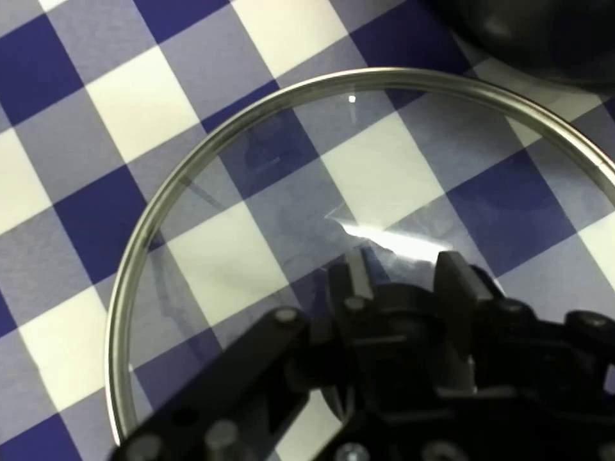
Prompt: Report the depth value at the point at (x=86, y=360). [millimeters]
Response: 217 millimeters

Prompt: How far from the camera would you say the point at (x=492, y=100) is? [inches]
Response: 8.2 inches

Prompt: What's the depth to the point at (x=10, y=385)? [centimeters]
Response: 21.8 centimeters

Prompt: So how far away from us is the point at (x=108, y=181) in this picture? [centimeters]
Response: 22.1 centimeters

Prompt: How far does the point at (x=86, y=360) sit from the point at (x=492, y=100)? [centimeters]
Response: 21.8 centimeters

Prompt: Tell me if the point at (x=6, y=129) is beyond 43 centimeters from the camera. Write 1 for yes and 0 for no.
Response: 0

